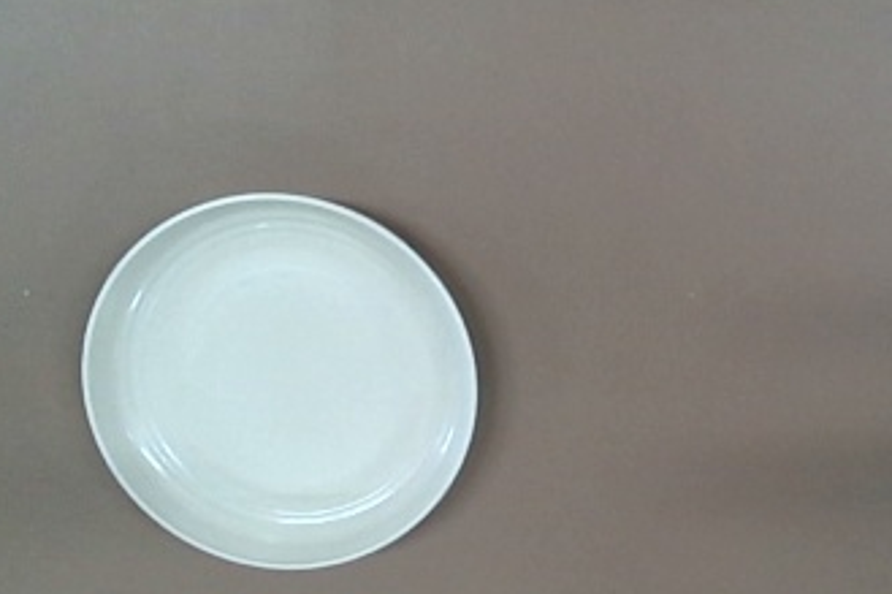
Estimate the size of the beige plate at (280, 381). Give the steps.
Real size ≈ 19.9 cm
Edge pixels: (82, 381), (475, 381)
Apparent size = 475 - 82 = 393 px
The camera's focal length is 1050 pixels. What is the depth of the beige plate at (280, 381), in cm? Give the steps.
Depth = focal length × real size / apparent size = 1050 × 19.9 / 393 = 53.2 cm
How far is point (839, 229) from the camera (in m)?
0.545
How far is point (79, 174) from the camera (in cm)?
52.7
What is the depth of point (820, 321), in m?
0.557
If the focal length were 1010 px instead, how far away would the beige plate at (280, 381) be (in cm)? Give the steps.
Depth = focal length × real size / apparent size = 1010 × 19.9 / 393 = 51.1 cm
